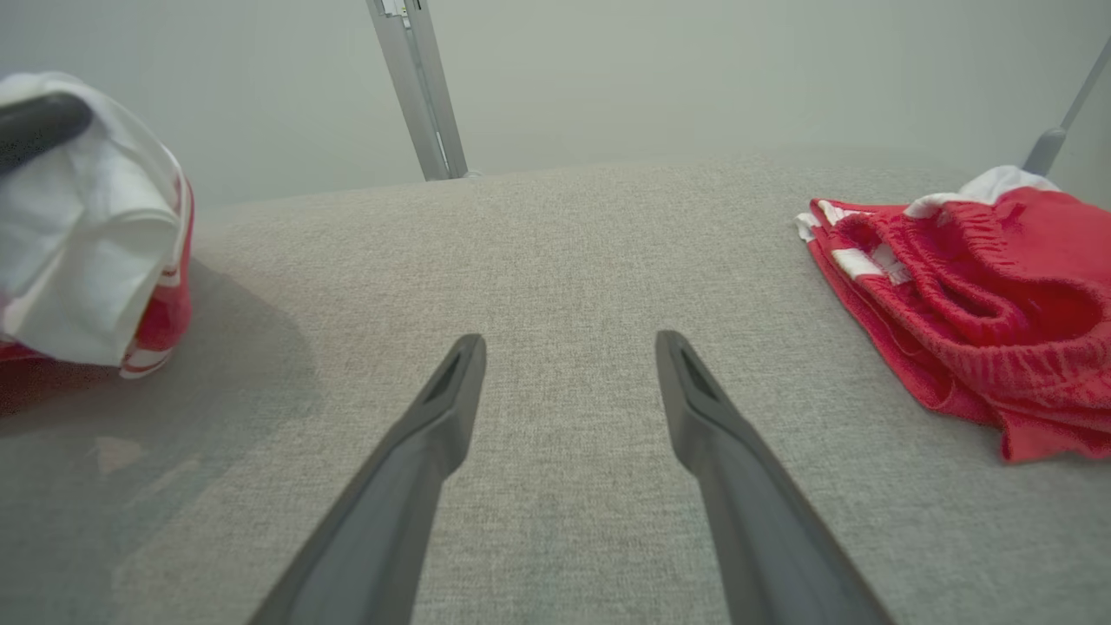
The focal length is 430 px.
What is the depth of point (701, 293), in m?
0.214
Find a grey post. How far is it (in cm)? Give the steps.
Location: (417, 88)
Endpoints: (396, 93), (445, 81)
Size in pixels = √((445 - 396)² + (93 - 81)²) = 50 px
Actual size ≈ 7.6 cm
Depth = focal length · actual size / size in pixels = 430 · 7.6 / 50 = 65.4 cm
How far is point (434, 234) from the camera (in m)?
0.286
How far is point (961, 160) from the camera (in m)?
0.666
